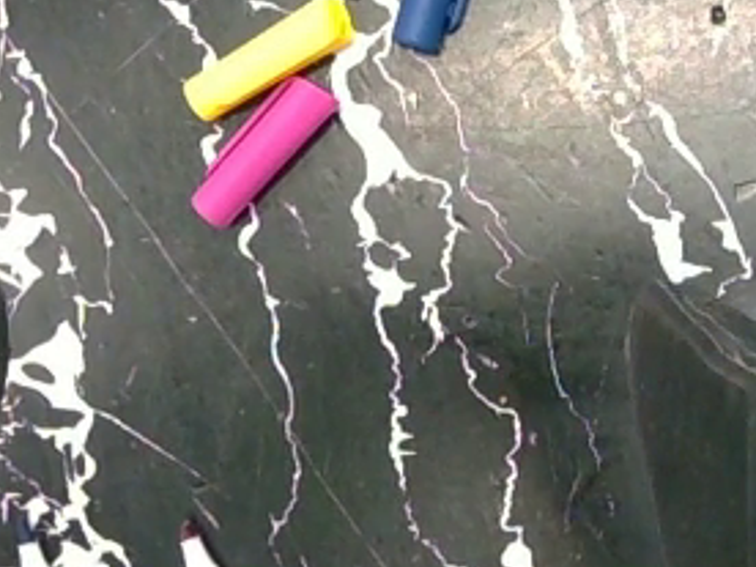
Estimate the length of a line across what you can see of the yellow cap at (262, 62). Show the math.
True size ≈ 4.2 cm
Edges: (190, 106), (345, 13)
Size in pixels = √((345 − 190)² + (106 − 13)²) = 181 px
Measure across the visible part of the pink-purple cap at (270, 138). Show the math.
True size ≈ 4.1 cm
Edges: (201, 215), (319, 85)
Size in pixels = √((319 − 201)² + (215 − 85)²) = 176 px
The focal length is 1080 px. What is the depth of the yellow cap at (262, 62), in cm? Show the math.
Distance = focal length × true size ÷ size in pixels = 1080 × 4.2 ÷ 181 = 25.1 cm
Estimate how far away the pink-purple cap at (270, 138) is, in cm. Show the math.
Distance = focal length × true size ÷ size in pixels = 1080 × 4.1 ÷ 176 = 25.2 cm
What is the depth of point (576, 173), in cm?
24.5
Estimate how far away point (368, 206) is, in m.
0.255
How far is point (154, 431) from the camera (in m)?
0.266
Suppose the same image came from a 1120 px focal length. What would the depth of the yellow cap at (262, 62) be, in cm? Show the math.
Distance = focal length × true size ÷ size in pixels = 1120 × 4.2 ÷ 181 = 26.0 cm
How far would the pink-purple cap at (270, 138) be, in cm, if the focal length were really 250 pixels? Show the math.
Distance = focal length × true size ÷ size in pixels = 250 × 4.1 ÷ 176 = 5.8 cm
